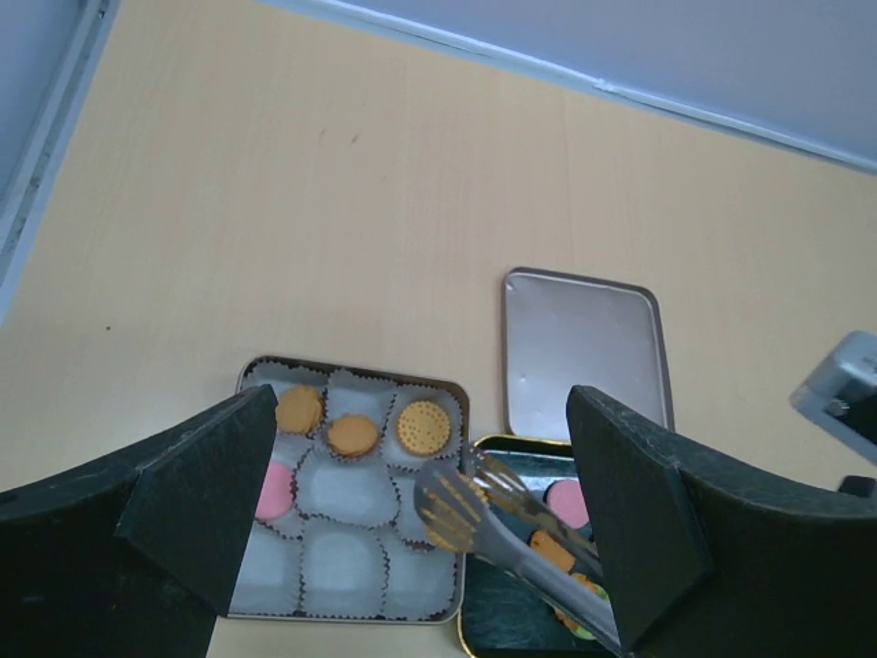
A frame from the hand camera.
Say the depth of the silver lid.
The camera is 54.9 centimetres from the silver lid.
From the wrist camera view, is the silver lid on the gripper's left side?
Nope
